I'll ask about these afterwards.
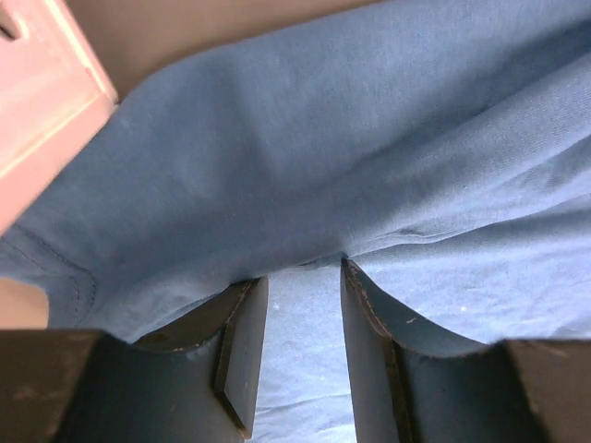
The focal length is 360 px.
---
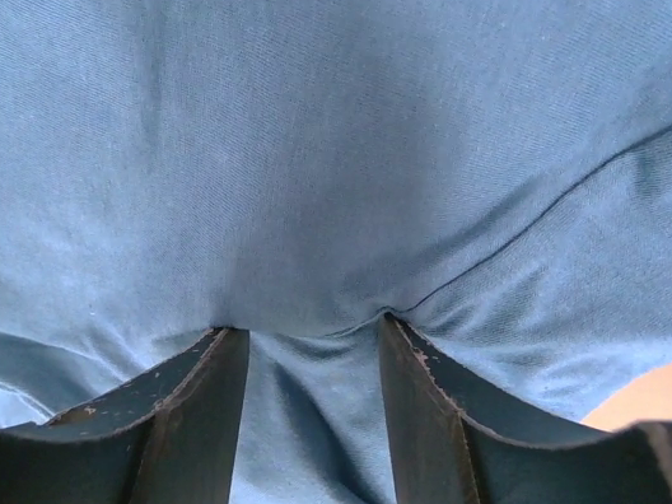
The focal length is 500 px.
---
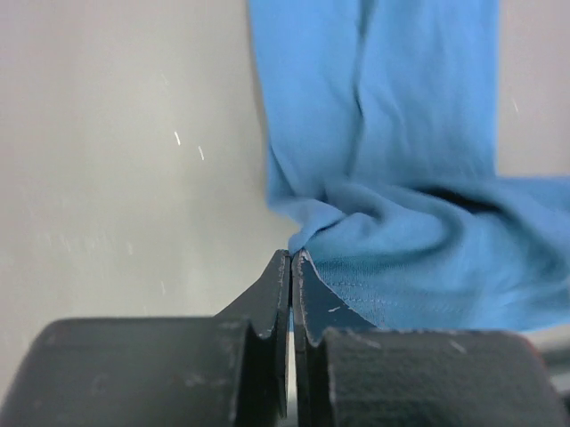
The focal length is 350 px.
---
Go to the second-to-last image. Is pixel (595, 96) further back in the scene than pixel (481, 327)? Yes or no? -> no
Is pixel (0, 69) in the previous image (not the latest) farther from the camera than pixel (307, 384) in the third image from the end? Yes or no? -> no
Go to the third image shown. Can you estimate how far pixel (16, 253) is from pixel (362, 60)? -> 306 mm
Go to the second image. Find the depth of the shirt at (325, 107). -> 114 mm
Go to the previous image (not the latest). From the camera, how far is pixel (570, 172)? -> 121 mm
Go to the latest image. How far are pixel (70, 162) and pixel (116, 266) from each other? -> 85 mm
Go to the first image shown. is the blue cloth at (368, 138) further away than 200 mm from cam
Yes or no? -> no
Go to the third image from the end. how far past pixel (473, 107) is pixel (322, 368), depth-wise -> 76 mm
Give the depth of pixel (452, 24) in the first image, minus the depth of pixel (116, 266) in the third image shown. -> -168 mm
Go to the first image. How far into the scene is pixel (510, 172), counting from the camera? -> 118 mm
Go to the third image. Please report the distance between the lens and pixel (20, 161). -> 251 mm
